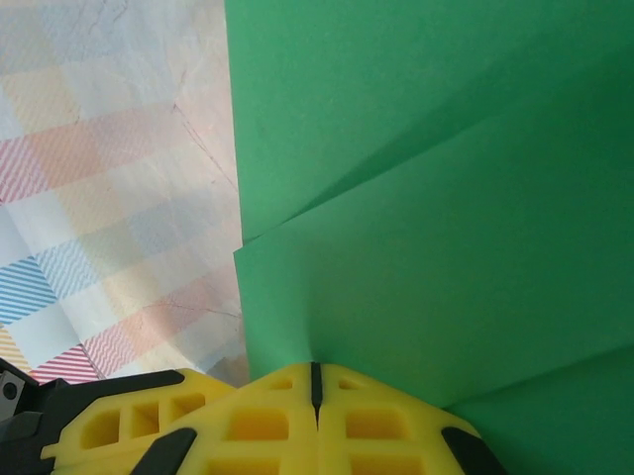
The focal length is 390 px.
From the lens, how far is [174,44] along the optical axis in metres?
0.079

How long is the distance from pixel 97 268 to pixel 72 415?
150 mm

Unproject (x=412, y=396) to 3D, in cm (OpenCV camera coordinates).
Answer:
(1.9, 3.0, 7.3)

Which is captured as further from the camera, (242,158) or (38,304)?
(38,304)

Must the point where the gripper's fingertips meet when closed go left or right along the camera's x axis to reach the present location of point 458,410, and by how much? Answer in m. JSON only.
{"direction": "right", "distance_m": 0.023}

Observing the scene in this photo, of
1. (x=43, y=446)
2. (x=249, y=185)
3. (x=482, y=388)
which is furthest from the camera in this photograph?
(x=43, y=446)

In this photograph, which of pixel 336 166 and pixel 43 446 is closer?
pixel 336 166

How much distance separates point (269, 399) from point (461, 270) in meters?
0.042

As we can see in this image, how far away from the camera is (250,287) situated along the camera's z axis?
0.322ft

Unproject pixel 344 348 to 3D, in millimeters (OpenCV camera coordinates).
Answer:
(7, 23, 81)

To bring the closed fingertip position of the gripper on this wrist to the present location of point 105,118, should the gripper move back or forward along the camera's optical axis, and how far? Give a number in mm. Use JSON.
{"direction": "forward", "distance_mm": 31}

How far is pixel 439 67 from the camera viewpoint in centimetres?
4.3

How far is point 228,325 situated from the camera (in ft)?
0.414

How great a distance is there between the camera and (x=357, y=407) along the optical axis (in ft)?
0.229

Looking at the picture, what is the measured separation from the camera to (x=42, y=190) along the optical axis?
0.267m

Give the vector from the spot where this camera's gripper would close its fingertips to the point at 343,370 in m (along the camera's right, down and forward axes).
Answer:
(0.005, -0.007, -0.009)

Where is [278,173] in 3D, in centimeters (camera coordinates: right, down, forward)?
(-0.6, -1.2, 7.2)

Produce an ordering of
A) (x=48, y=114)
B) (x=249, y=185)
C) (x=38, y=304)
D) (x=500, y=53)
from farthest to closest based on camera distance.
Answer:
(x=38, y=304), (x=48, y=114), (x=249, y=185), (x=500, y=53)

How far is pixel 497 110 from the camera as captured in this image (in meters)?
0.041

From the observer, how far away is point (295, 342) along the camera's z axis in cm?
9.4

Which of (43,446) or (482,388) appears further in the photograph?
(43,446)

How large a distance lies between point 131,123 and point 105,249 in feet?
0.386

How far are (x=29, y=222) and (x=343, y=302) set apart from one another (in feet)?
1.490

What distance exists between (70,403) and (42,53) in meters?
0.122

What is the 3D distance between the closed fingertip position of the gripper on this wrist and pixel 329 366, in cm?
1.0

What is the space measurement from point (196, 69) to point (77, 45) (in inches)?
2.50

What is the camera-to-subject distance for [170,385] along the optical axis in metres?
0.123
